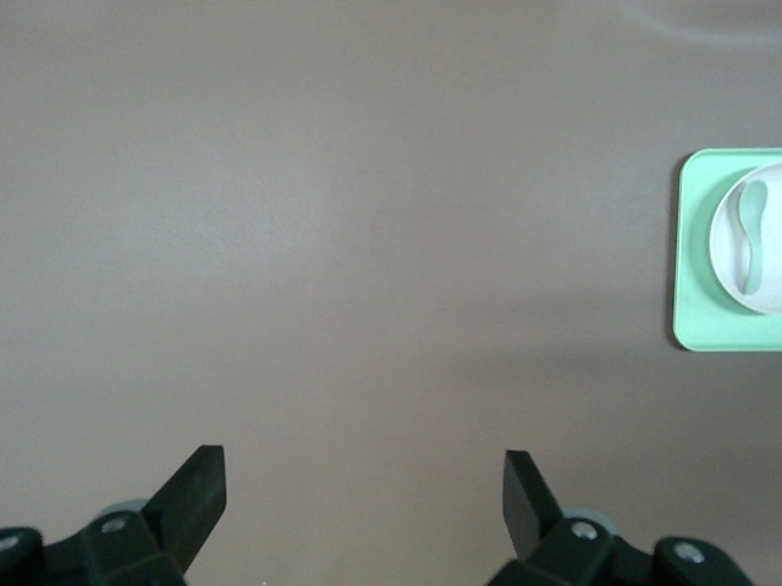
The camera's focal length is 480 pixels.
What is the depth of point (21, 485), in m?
0.659
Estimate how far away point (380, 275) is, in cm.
63.4
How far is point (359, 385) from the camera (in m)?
0.646
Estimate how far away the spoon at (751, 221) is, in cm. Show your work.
Real size ≈ 14.5 cm
Edges: (746, 293), (754, 181)
Size in pixels = √((754 - 746)² + (293 - 181)²) = 112 px
Distance = focal length × real size / size in pixels = 480 × 14.5 / 112 = 62.1 cm
